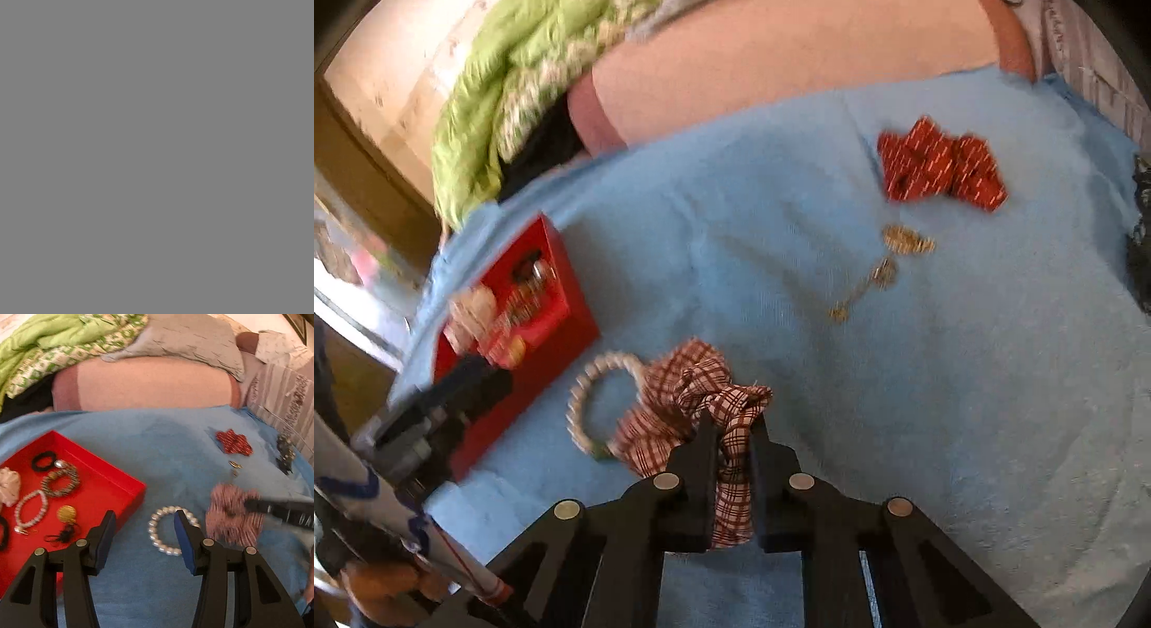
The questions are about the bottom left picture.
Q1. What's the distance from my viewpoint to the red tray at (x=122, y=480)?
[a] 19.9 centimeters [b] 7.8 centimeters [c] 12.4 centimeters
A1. a

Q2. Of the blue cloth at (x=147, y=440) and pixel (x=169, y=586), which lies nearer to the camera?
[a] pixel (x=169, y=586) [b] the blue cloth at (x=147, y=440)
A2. a

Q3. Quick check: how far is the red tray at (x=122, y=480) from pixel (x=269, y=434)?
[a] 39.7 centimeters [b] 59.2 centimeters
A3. b

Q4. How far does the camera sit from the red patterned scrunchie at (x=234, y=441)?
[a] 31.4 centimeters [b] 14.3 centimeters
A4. a

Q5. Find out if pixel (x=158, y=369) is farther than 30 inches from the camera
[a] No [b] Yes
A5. a

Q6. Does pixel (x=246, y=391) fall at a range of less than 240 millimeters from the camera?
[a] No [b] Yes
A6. a

